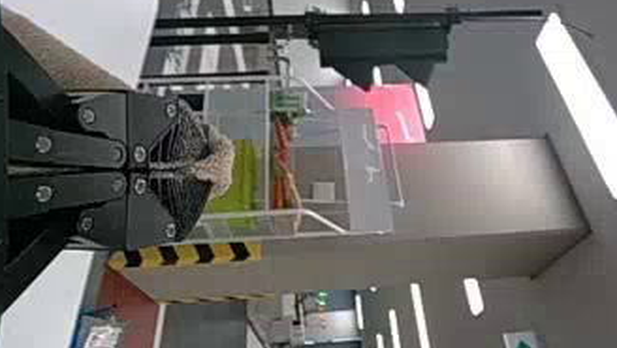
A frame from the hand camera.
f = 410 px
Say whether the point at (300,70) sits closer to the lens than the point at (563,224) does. no
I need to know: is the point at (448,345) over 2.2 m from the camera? yes
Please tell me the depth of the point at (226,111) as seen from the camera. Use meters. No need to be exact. 2.3 m
